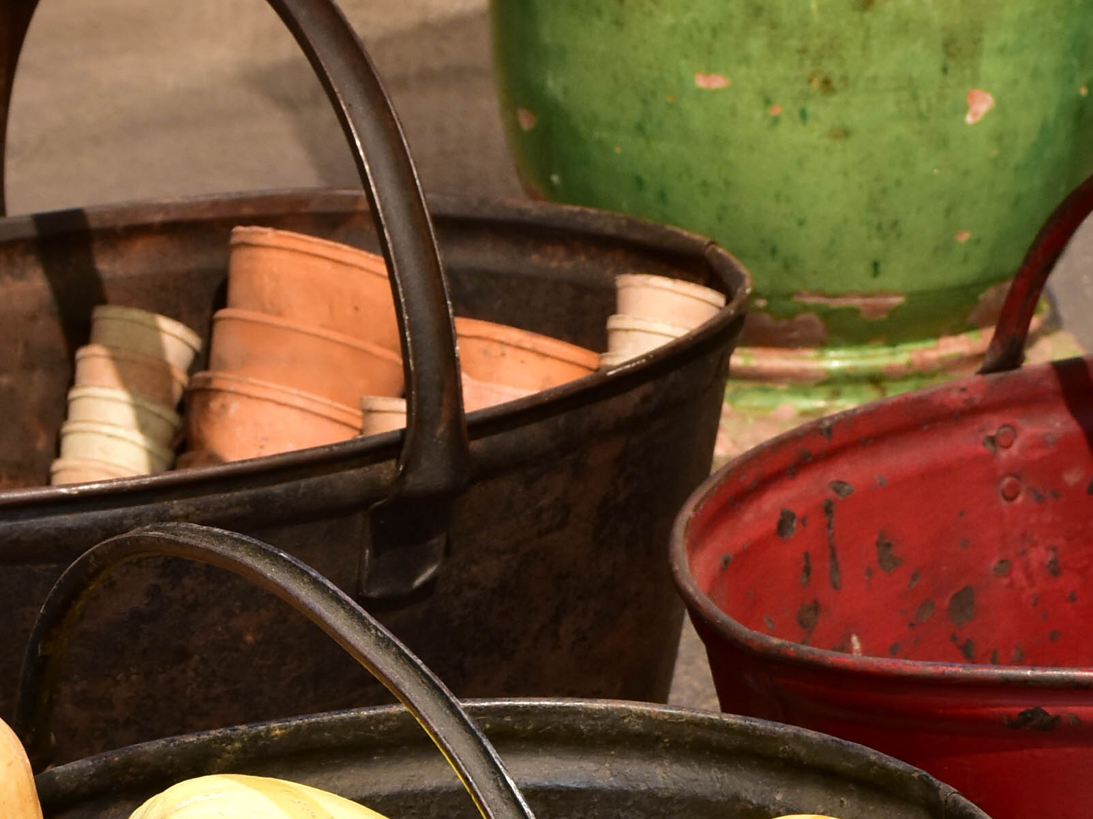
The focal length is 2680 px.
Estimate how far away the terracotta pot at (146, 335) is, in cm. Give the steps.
Edge pixels: (91, 313), (200, 351)
True size ≈ 8.6 cm
Size in pixels = √((200 − 91)² + (351 − 313)²) = 115 px
Depth = focal length × true size ÷ size in pixels = 2680 × 8.6 ÷ 115 = 200.4 cm
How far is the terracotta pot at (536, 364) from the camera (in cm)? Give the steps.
Edge pixels: (457, 356), (600, 356)
True size ≈ 10.1 cm
Size in pixels = 600 − 457 = 143 px
Depth = focal length × true size ÷ size in pixels = 2680 × 10.1 ÷ 143 = 189.3 cm
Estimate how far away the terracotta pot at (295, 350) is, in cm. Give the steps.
Edge pixels: (212, 335), (404, 382)
True size ≈ 14.3 cm
Size in pixels = √((404 − 212)² + (382 − 335)²) = 198 px
Depth = focal length × true size ÷ size in pixels = 2680 × 14.3 ÷ 198 = 193.6 cm
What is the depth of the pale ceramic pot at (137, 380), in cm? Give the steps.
Edge pixels: (75, 361), (183, 392)
True size ≈ 8.3 cm
Size in pixels = √((183 − 75)² + (392 − 361)²) = 112 px
Depth = focal length × true size ÷ size in pixels = 2680 × 8.3 ÷ 112 = 198.6 cm
